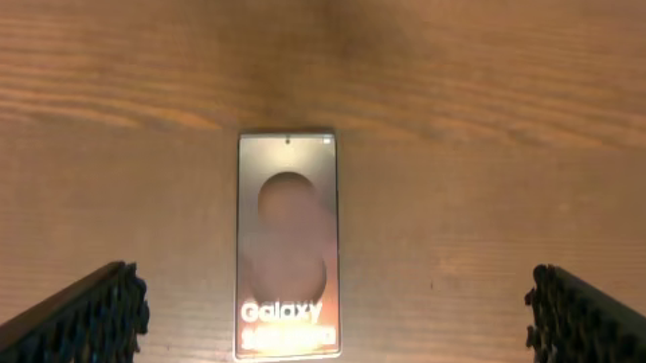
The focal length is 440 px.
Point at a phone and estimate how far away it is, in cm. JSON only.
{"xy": [288, 281], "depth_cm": 32.2}
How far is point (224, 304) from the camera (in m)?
0.320
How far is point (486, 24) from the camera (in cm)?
38.9
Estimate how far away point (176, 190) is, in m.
0.327
